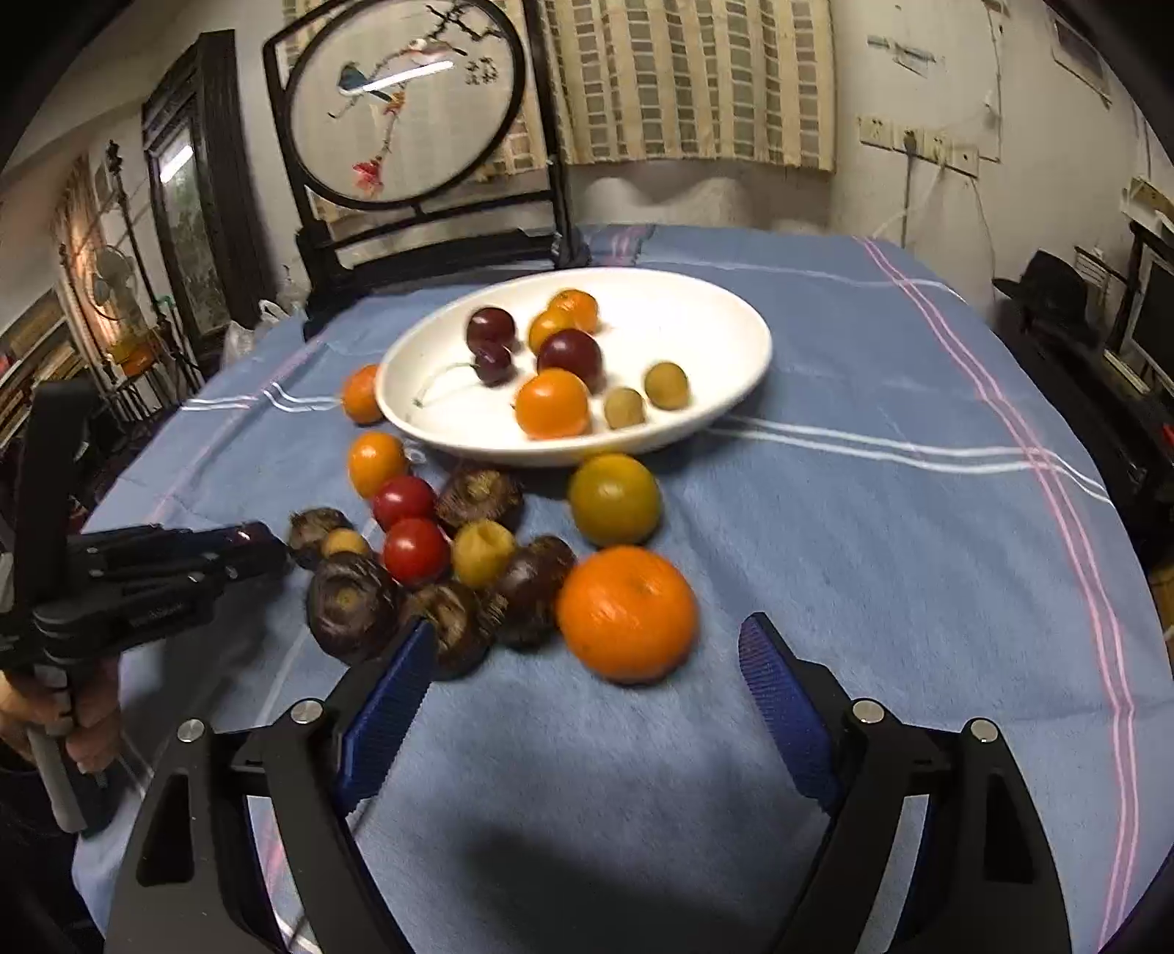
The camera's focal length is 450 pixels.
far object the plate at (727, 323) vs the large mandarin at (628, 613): plate
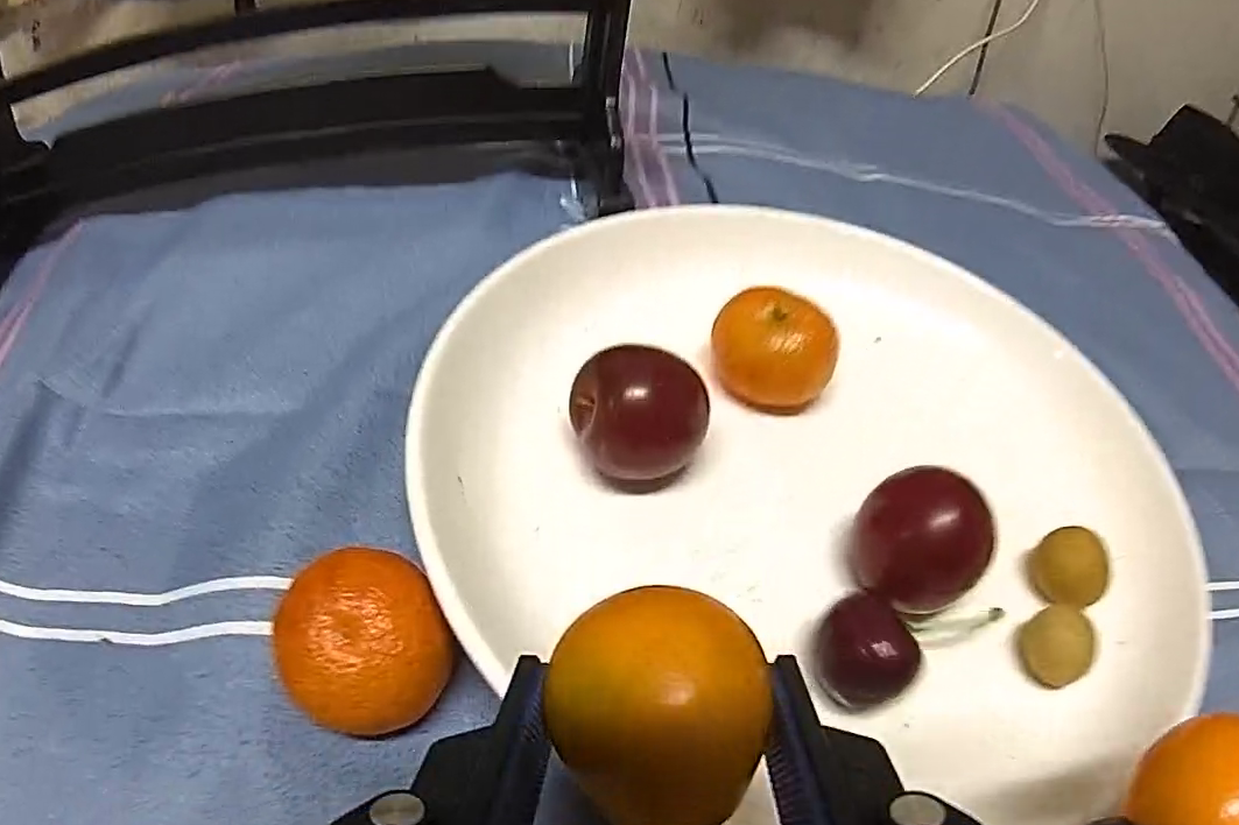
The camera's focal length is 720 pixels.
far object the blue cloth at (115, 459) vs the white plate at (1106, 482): white plate
